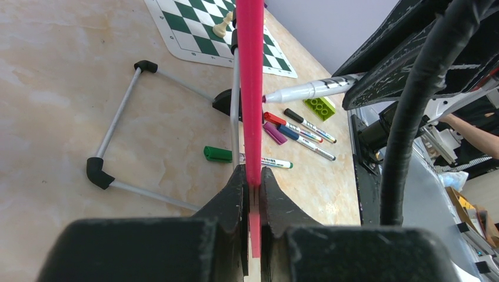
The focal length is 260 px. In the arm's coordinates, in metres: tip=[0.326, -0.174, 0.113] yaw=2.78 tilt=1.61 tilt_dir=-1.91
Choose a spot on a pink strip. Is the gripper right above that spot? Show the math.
Pink strip: at (253, 149)
Spot straight below the gripper: (179, 232)
Error right in the image ~ -0.029 m (as if seen from straight overhead; perspective puts the point's pixel right of the landing spot)
Error up in the image ~ -0.025 m (as if seen from straight overhead; perspective puts the point's pixel above the landing spot)
Image right, in the arm's axes = (cos(yaw), sin(yaw)) = (cos(2.78), sin(2.78)) = (-0.935, 0.354)
Image up, in the arm's axes = (-sin(yaw), cos(yaw)) = (-0.354, -0.935)
Move = error right * image right + error up * image up = -0.029 * (-0.935, 0.354) + (-0.025) * (-0.354, -0.935) = (0.036, 0.013) m
Goal = tip + move = (0.326, -0.174) + (0.036, 0.013) = (0.362, -0.161) m
Distance to move = sqrt(0.036**2 + 0.013**2) = 0.038 m
Lined up (within 0.02 m)? 0.038 >= 0.02, so no
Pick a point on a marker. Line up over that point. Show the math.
Marker: at (290, 114)
Spot straight below the gripper: (179, 232)
Error right in the image ~ 0.154 m
Error up in the image ~ 0.249 m
Image right, in the arm's axes = (cos(yaw), sin(yaw)) = (cos(2.78), sin(2.78)) = (-0.935, 0.354)
Image up, in the arm's axes = (-sin(yaw), cos(yaw)) = (-0.354, -0.935)
Move = error right * image right + error up * image up = 0.154 * (-0.935, 0.354) + 0.249 * (-0.354, -0.935) = (-0.232, -0.178) m
Goal = tip + move = (0.326, -0.174) + (-0.232, -0.178) = (0.094, -0.352) m
Distance to move = sqrt((-0.232)**2 + (-0.178)**2) = 0.292 m
Lined up to begin with (within 0.02 m)? 0.292 >= 0.02, so no
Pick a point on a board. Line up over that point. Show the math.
Board: at (186, 17)
Spot straight below the gripper: (179, 232)
Error right in the image ~ -0.063 m (as if seen from straight overhead; perspective puts the point's pixel right of the landing spot)
Error up in the image ~ 0.329 m
Image right, in the arm's axes = (cos(yaw), sin(yaw)) = (cos(2.78), sin(2.78)) = (-0.935, 0.354)
Image up, in the arm's axes = (-sin(yaw), cos(yaw)) = (-0.354, -0.935)
Move = error right * image right + error up * image up = -0.063 * (-0.935, 0.354) + 0.329 * (-0.354, -0.935) = (-0.058, -0.330) m
Goal = tip + move = (0.326, -0.174) + (-0.058, -0.330) = (0.268, -0.504) m
Distance to move = sqrt((-0.058)**2 + (-0.330)**2) = 0.335 m
Lined up to begin with (within 0.02 m)? 0.335 >= 0.02, so no
